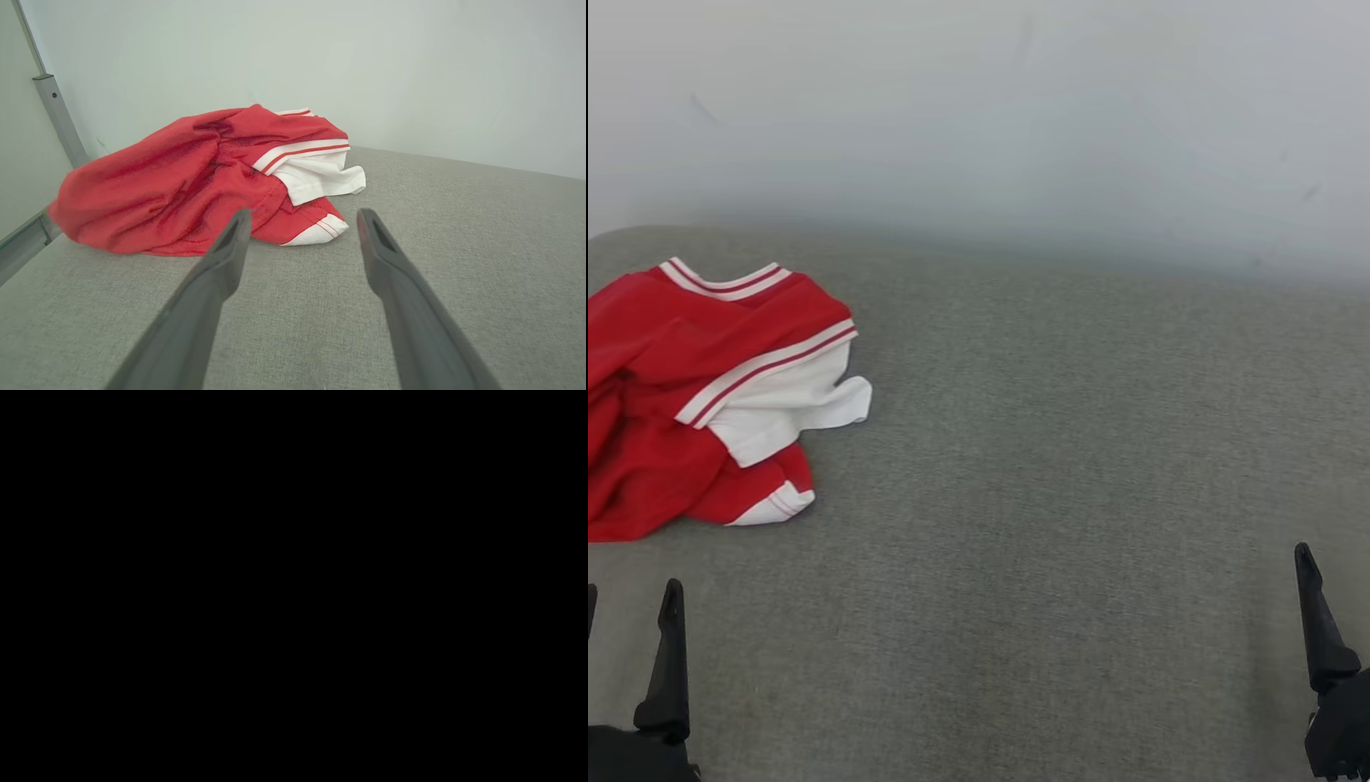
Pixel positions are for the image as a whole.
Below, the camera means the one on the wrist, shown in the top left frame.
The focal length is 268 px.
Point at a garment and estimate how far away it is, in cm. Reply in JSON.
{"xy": [186, 179], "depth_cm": 22.4}
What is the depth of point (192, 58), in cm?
58.4
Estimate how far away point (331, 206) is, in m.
0.27
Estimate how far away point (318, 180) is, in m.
0.29
